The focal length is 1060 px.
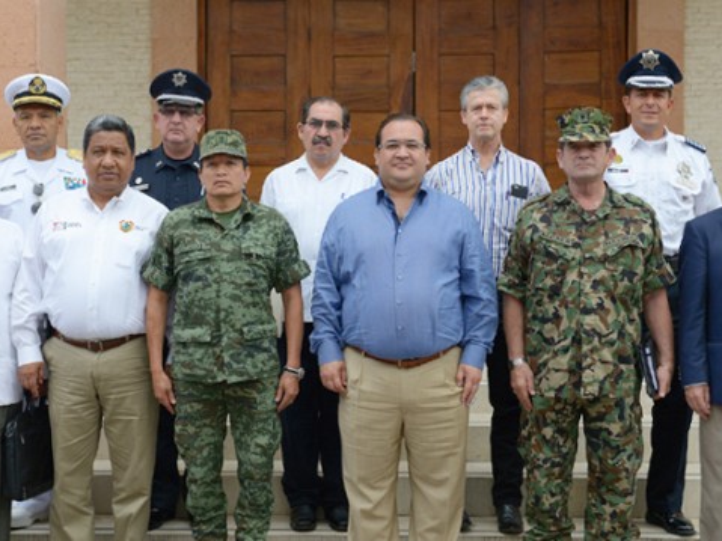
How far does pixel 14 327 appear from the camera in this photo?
14.8 feet

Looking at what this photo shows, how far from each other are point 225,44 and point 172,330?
5.06 meters

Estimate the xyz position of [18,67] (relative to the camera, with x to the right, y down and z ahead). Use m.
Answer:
(-2.01, -1.20, 6.16)

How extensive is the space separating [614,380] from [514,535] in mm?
1201

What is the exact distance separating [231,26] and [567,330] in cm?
558

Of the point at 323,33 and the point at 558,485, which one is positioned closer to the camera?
the point at 558,485

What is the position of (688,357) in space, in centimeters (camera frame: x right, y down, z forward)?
(134, 36, 446)

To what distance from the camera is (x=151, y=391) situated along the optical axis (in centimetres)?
458

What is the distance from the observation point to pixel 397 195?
4.53 metres

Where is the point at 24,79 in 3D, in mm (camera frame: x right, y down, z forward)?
(-1648, -940, 5131)

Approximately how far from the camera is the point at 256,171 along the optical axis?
29.6ft

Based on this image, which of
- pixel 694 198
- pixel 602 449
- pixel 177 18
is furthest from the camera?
pixel 177 18

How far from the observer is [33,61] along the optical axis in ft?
20.2

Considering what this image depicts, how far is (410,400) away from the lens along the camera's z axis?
4.40m

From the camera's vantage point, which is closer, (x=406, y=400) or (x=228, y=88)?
(x=406, y=400)

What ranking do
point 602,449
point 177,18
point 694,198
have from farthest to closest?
1. point 177,18
2. point 694,198
3. point 602,449

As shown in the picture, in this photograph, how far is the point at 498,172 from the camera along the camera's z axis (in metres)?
4.99

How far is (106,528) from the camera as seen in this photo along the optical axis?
5.20 meters

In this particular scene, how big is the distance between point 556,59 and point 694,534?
4917 mm

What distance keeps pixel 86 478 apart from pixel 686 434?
2.81 metres

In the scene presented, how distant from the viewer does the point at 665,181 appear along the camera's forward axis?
507 cm

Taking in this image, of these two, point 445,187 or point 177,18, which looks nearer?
point 445,187

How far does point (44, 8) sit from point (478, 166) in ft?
9.63
